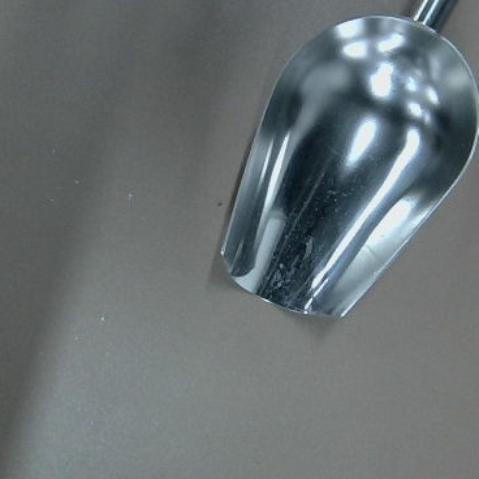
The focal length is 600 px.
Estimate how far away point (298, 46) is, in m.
0.308
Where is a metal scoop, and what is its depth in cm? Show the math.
Location: (366, 137)
Endpoints: (285, 68), (473, 145)
Span in pixels = sqrt((473 - 285)^2 + (145 - 68)^2) = 203 px
Actual span: about 9.3 cm
Depth = focal length * actual span / span in pixels = 600 * 9.3 / 203 = 27.5 cm
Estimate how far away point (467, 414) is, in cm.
32.8
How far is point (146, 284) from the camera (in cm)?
30.7
